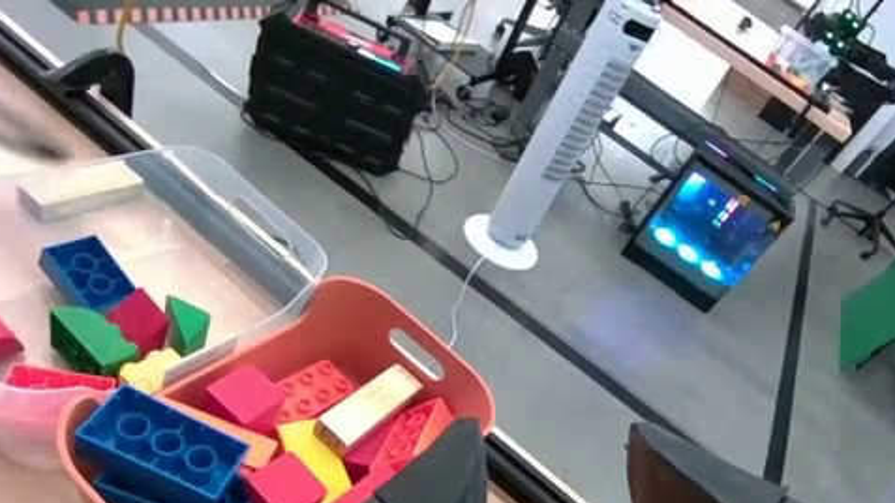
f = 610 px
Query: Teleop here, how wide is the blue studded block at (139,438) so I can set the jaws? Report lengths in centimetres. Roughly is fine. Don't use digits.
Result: Four centimetres.
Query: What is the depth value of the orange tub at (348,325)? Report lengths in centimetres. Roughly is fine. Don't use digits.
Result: Forty-one centimetres.
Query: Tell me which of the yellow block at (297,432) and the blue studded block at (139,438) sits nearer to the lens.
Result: The blue studded block.
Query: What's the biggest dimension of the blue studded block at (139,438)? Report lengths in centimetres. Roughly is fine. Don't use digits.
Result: Six centimetres.
